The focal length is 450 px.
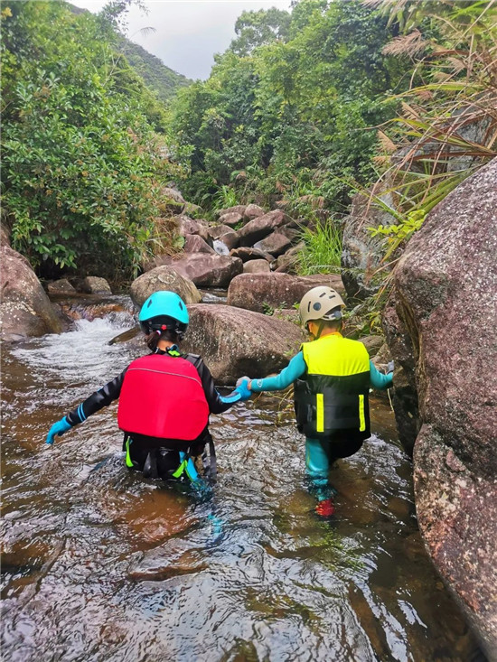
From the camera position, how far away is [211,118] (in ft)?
72.0

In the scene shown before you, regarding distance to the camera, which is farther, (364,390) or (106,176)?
(106,176)

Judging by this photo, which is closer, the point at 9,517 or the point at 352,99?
the point at 9,517

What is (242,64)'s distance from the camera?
2298 cm

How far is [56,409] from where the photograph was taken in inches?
183

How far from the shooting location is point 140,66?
34250mm

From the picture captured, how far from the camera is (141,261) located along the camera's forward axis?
1143 cm

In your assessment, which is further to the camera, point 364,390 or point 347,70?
point 347,70

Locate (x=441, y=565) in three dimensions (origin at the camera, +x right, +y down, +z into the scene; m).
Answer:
(0.76, 0.93, 1.79)

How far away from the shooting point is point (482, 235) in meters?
2.05

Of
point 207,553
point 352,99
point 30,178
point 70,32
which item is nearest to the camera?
point 207,553

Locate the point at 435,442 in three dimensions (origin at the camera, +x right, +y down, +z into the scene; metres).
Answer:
(0.83, 0.49, 2.00)

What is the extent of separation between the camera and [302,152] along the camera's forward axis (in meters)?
17.2

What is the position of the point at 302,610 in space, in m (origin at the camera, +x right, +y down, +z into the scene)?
(0.25, 1.29, 2.08)

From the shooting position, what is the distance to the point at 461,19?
14.5 feet

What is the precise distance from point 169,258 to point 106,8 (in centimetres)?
1339

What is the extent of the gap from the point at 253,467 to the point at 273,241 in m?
13.3

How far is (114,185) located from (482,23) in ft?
24.5

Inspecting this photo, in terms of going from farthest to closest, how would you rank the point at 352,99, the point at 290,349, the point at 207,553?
the point at 352,99
the point at 290,349
the point at 207,553

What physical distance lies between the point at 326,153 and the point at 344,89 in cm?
354

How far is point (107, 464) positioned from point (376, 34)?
519 inches

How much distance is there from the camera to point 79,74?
9516 millimetres

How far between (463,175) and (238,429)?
2.82 meters
